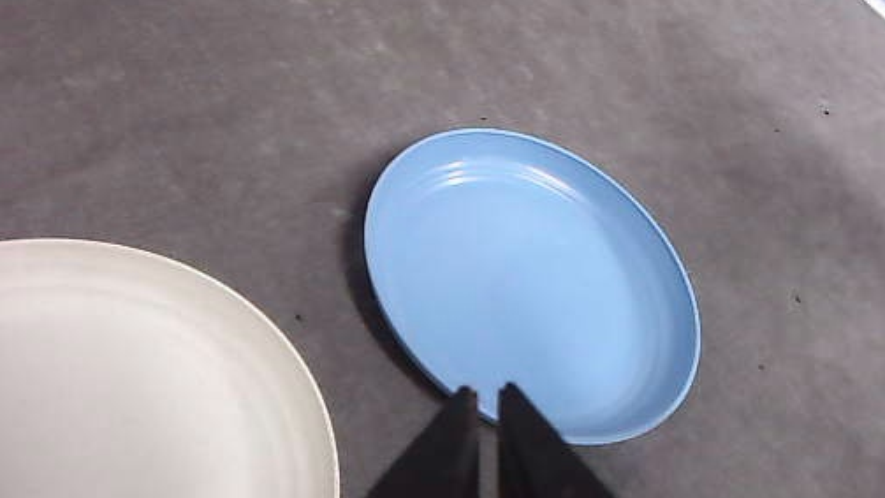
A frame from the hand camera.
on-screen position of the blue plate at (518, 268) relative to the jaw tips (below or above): Above
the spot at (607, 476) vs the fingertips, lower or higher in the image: Lower
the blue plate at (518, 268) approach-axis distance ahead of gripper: 306 millimeters
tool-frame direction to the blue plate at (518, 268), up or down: Down
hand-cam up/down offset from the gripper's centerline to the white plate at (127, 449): Down: 124 millimeters
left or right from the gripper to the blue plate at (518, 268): Right
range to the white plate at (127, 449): 314 millimeters
